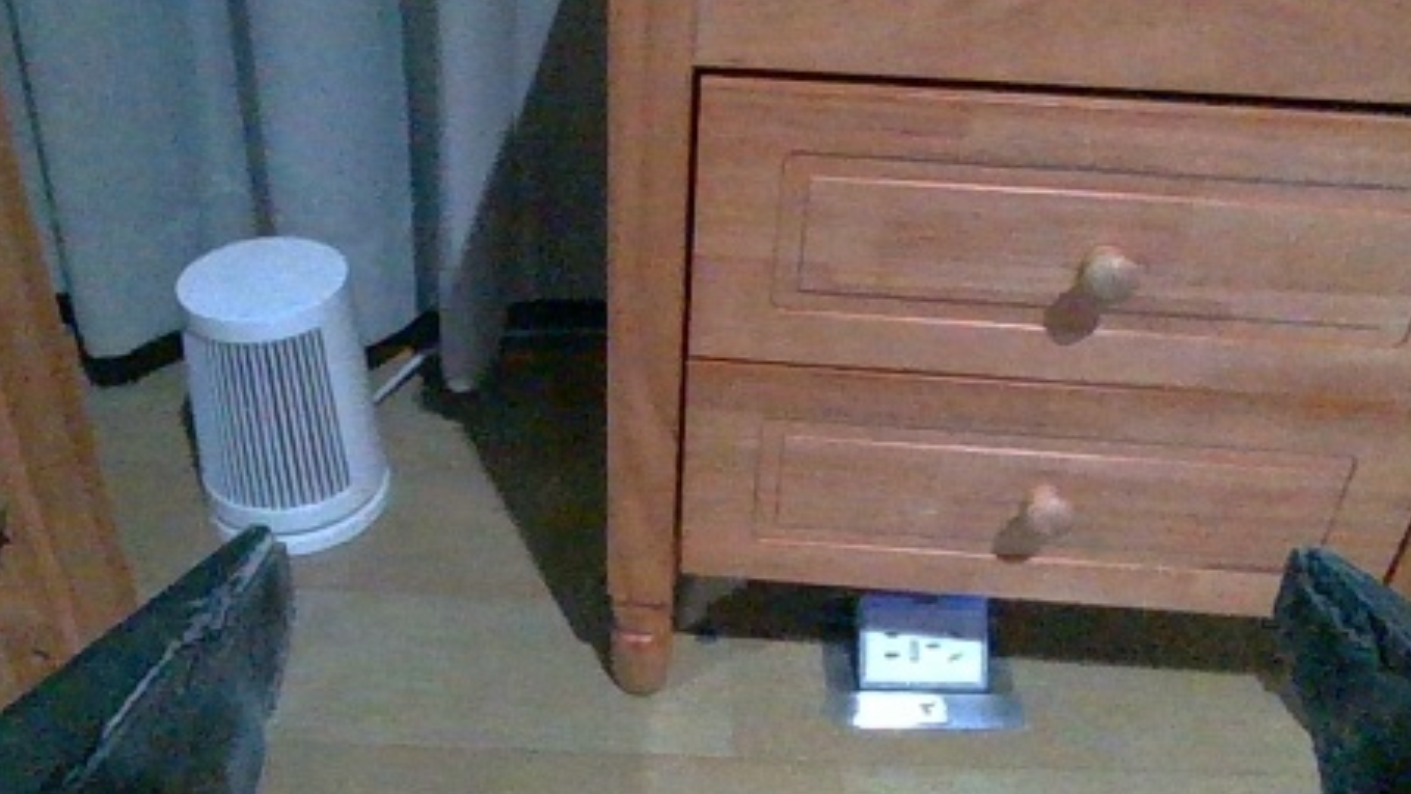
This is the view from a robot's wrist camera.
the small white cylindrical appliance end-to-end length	220 millimeters
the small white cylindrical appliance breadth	115 millimeters
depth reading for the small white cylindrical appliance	834 millimeters
